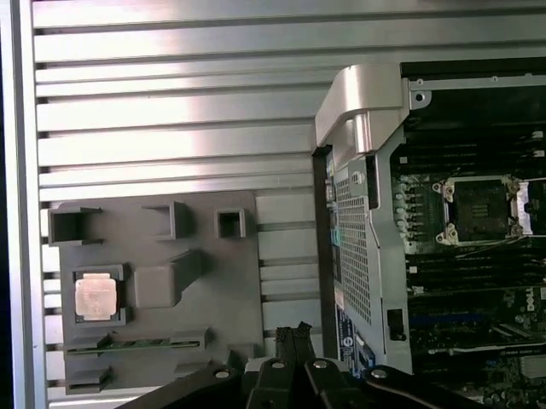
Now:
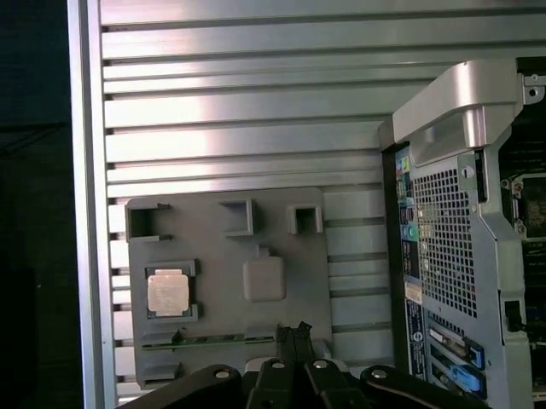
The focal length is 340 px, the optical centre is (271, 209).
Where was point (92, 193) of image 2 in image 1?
[24, 197]
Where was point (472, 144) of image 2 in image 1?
[361, 149]
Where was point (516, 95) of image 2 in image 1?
[401, 99]
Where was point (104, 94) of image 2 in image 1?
[37, 97]
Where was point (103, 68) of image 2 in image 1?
[36, 71]
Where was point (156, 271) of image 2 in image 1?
[84, 275]
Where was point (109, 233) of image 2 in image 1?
[41, 237]
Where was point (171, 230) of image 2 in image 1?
[102, 234]
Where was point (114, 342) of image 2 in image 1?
[46, 346]
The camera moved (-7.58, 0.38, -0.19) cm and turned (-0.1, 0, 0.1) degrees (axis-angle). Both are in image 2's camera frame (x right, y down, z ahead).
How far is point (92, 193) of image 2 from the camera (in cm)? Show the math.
Match in image 1: (24, 197)
Lens distortion: small
Corrected for the turn = (24, 197) rotated by (0.1, 0, -0.1) degrees = (24, 197)
Disparity in x = 24 - 92 = -68 px
Pixels from centre = 24 - 271 = -247 px
Depth = (focal length · move right - pixels from centre · move ahead) / disparity = (340 · (-7.58) - (-247) · (-0.19)) / (-68) = (-2577.2 - 46.93) / (-68) = -2624.13 / (-68) = 38.6 cm
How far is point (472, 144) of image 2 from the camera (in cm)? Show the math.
Match in image 1: (361, 149)
Lens distortion: small
Corrected for the turn = (361, 149) rotated by (0.1, 0, -0.1) degrees = (361, 148)
Disparity in x = 361 - 472 = -111 px
Pixels from centre = 361 - 271 = 90 px
Depth = (focal length · move right - pixels from centre · move ahead) / disparity = (340 · (-7.58) - 90 · (-0.19)) / (-111) = (-2577.2 - (-17.1)) / (-111) = -2560.1 / (-111) = 23.1 cm
